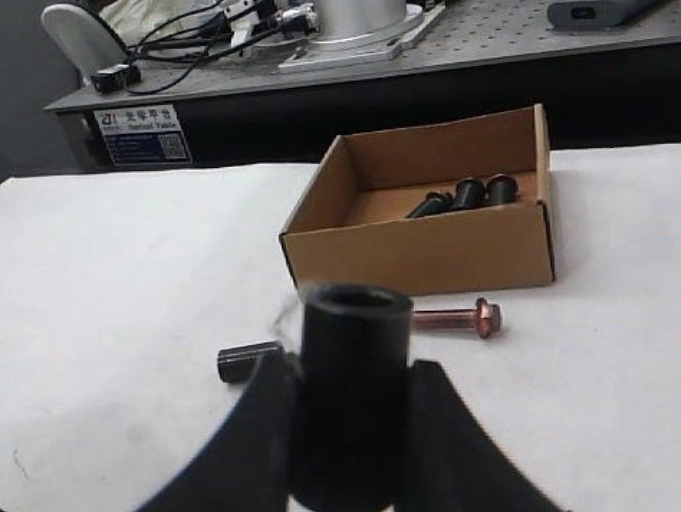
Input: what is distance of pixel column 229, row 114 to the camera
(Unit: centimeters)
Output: 69
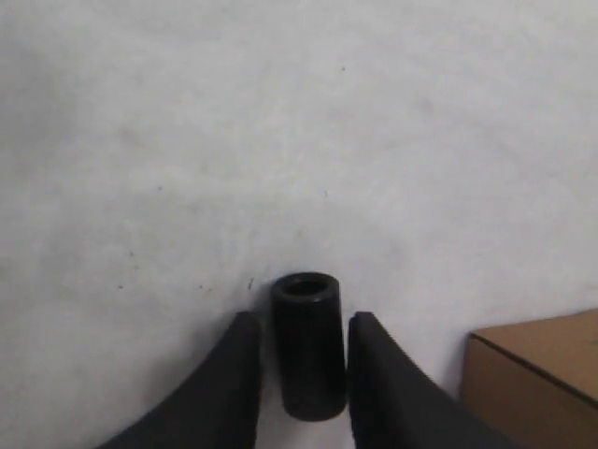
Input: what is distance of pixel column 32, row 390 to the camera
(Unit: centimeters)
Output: 10
